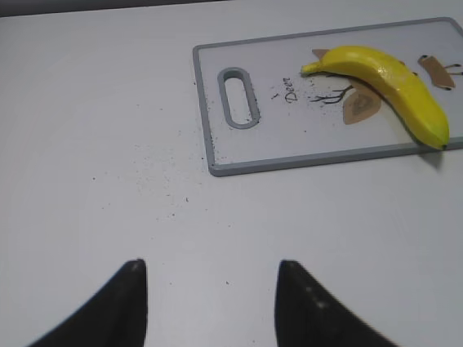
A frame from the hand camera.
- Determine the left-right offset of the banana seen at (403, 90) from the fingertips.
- About 21.0 centimeters to the right, I think.
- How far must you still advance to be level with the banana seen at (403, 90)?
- About 34.2 centimeters, forward only.
